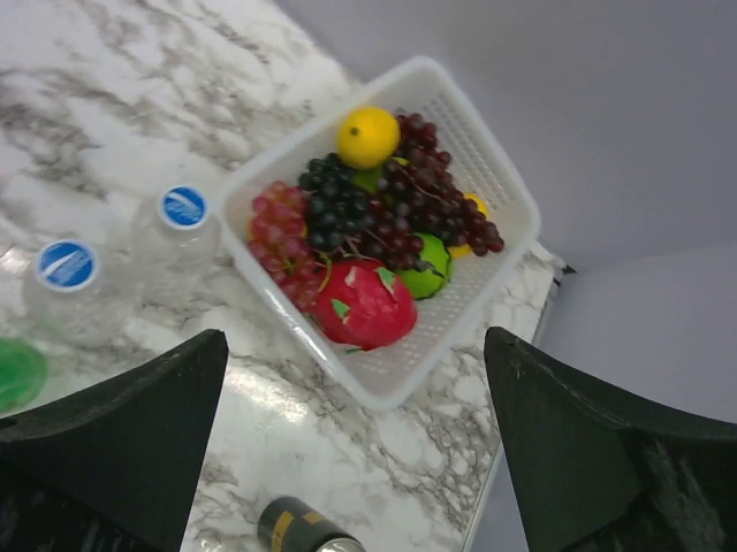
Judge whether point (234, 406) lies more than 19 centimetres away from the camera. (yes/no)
yes
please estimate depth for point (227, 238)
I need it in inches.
15.1 inches
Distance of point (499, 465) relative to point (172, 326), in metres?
0.458 metres
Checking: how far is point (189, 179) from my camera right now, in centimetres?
48.0 centimetres
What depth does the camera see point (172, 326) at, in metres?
0.448 metres
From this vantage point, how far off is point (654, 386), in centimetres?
52.9 centimetres
